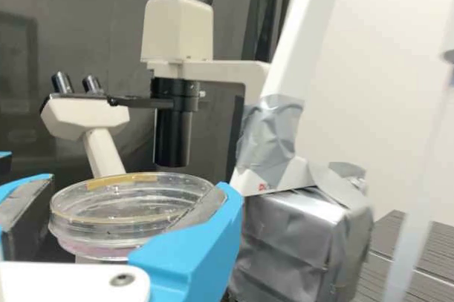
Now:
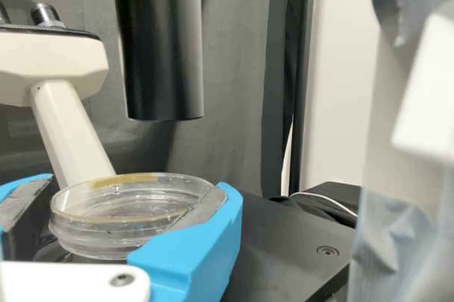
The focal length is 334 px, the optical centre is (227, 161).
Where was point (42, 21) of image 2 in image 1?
[91, 88]
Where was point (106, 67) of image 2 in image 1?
[128, 120]
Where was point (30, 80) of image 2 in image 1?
[86, 128]
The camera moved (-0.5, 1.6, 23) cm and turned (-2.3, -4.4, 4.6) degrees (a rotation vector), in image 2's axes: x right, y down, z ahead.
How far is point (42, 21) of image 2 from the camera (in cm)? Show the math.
Same point in image 1: (91, 88)
Lens distortion: small
Corrected for the turn = (91, 88) rotated by (2.3, 4.4, -4.6) degrees = (113, 86)
Parallax in x = 113 - 42 = 71 px
Pixels from centre = 113 - 227 = -114 px
Depth = (focal length * move right - pixels from centre * move ahead) / parallax = (334 * (-0.5) - (-114) * 23) / 71 = (-167 - (-2622)) / 71 = 2455 / 71 = 34.6 cm
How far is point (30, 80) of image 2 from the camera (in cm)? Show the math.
Same point in image 1: (86, 128)
Lens distortion: small
Corrected for the turn = (86, 128) rotated by (2.3, 4.4, -4.6) degrees = (112, 126)
Parallax in x = 112 - 30 = 82 px
Pixels from centre = 112 - 227 = -115 px
Depth = (focal length * move right - pixels from centre * move ahead) / parallax = (334 * (-0.5) - (-115) * 23) / 82 = (-167 - (-2645)) / 82 = 2478 / 82 = 30.2 cm
